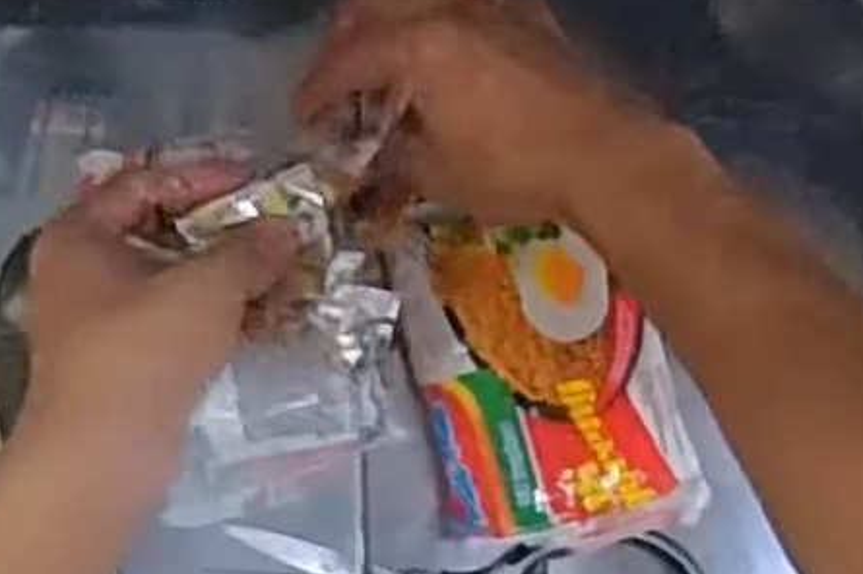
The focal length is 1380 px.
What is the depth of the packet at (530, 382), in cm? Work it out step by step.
Edges: (508, 227), (583, 546)
Physical size: about 12.9 cm
Apparent size = sqrt((583 - 508)^2 + (546 - 227)^2) = 328 px
Distance from the camera = focal length * physical size / apparent size = 1380 * 12.9 / 328 = 54.3 cm
